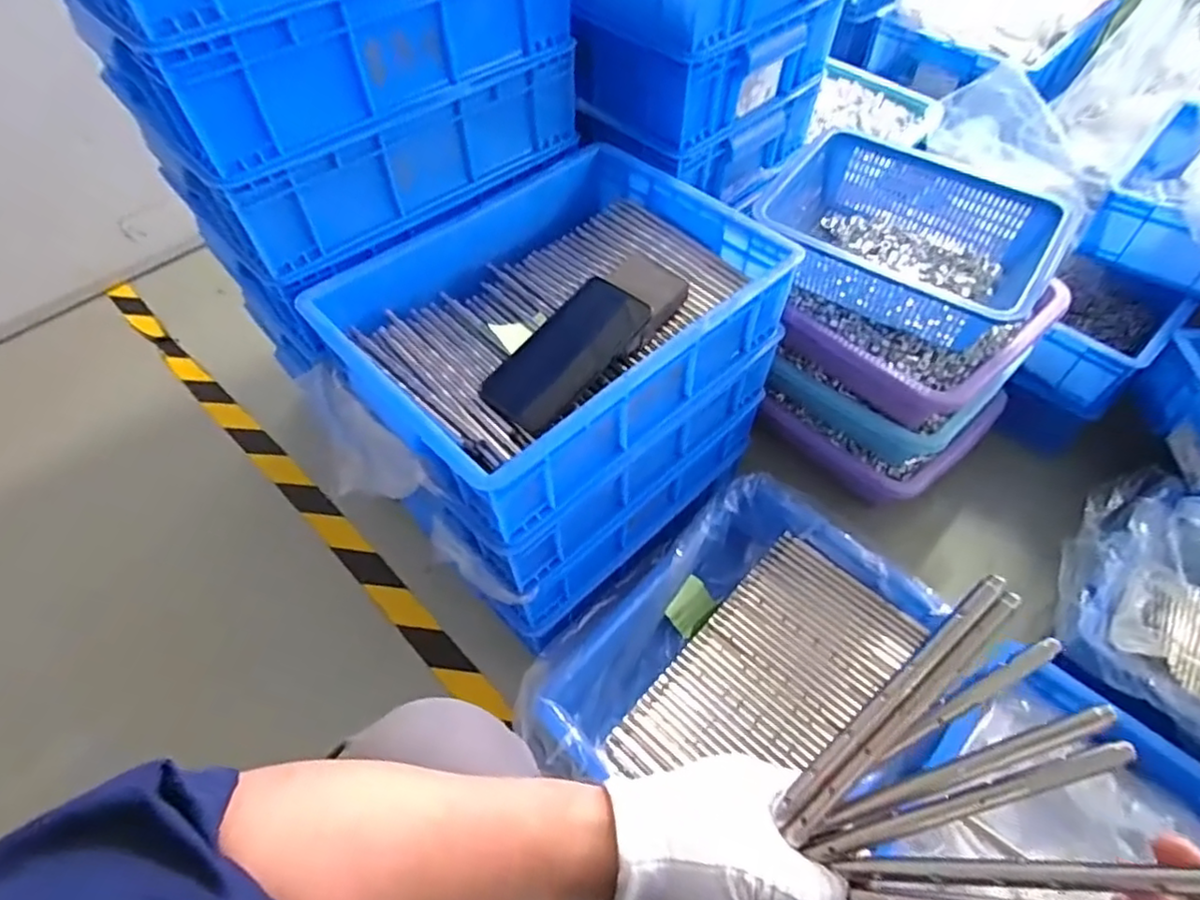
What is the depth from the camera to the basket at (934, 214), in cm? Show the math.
Opposite edges: (767, 188), (1044, 292)
Actual size parallel to the image plane ≈ 36.6 cm
Size in pixels = √((1044 - 767)² + (292 - 188)²) = 296 px
Focal length ≈ 630 px
Distance from the camera = focal length × actual size / size in pixels = 630 × 36.6 / 296 = 77.9 cm
